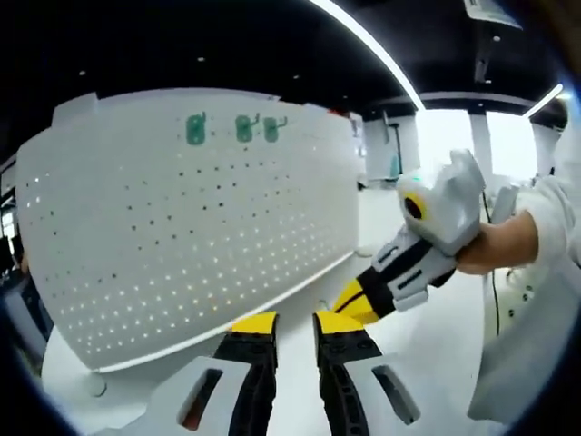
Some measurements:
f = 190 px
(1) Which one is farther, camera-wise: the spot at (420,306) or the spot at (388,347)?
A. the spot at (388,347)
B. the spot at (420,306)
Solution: B
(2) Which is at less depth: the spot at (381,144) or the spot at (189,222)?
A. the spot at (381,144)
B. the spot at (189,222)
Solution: B
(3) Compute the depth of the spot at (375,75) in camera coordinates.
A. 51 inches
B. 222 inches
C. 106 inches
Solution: C
